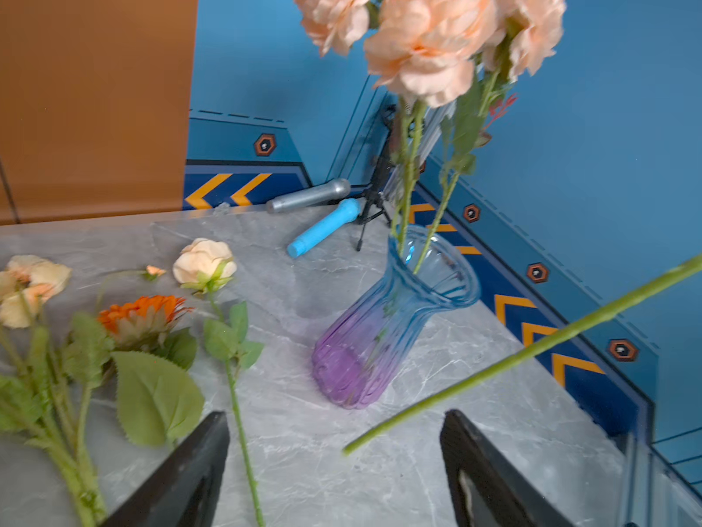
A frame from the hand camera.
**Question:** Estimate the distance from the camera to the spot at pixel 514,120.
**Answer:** 67.3 centimetres

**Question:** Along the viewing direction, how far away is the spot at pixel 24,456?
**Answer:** 23.6 centimetres

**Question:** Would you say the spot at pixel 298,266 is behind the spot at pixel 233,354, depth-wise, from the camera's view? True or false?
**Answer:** true

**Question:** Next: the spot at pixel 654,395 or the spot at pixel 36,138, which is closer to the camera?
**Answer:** the spot at pixel 36,138

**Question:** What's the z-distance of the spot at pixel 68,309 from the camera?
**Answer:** 31.6 centimetres

